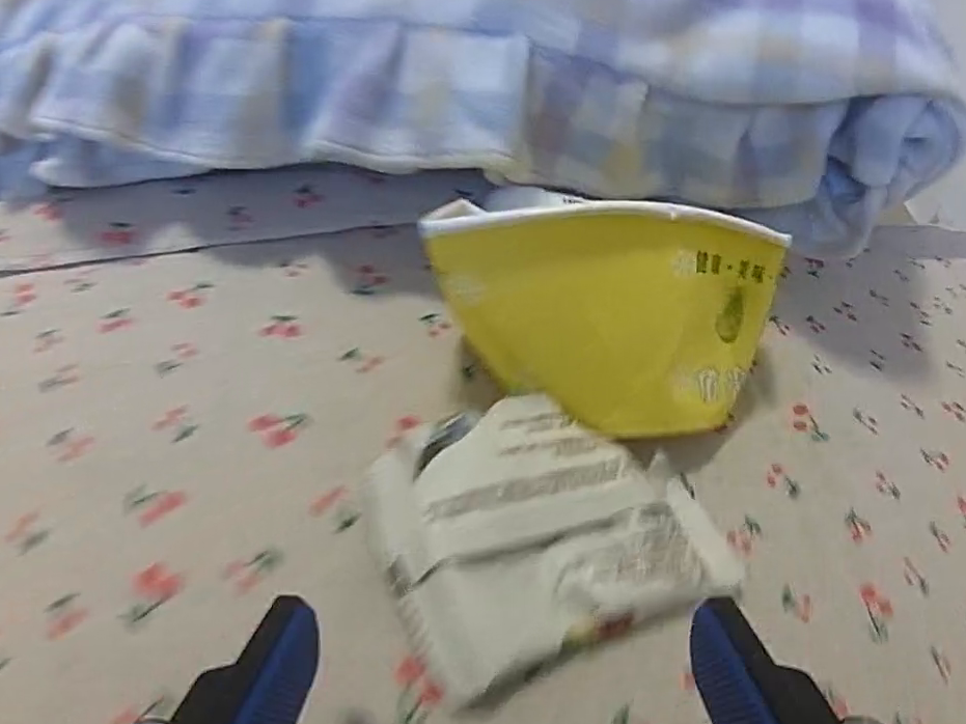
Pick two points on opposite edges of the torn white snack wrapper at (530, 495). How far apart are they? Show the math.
True size ~ 7.3 cm
Edges: (492, 407), (593, 642)
Apparent size = sqrt((593 - 492)**2 + (642 - 407)**2) = 256 px
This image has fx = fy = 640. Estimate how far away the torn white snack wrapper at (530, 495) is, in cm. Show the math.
Distance from the camera = focal length * true size / apparent size = 640 * 7.3 / 256 = 18.2 cm
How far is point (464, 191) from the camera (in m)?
0.26
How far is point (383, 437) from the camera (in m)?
0.20
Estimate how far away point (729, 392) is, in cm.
21.0
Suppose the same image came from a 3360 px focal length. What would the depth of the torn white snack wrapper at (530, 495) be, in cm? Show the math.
Distance from the camera = focal length * true size / apparent size = 3360 * 7.3 / 256 = 95.8 cm
